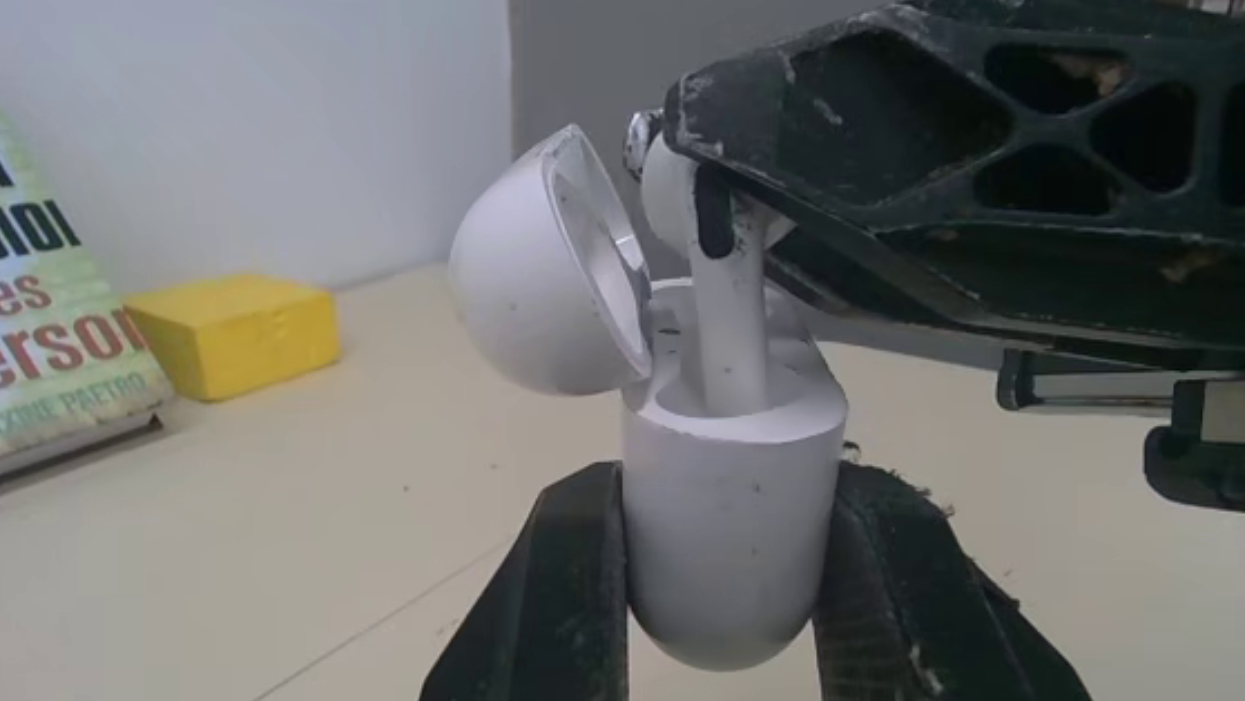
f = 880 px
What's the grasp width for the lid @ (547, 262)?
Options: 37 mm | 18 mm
18 mm

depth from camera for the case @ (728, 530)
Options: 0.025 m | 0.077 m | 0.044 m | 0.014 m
0.077 m

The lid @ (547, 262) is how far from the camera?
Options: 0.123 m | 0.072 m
0.072 m

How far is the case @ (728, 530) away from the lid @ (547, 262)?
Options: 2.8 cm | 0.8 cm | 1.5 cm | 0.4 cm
2.8 cm

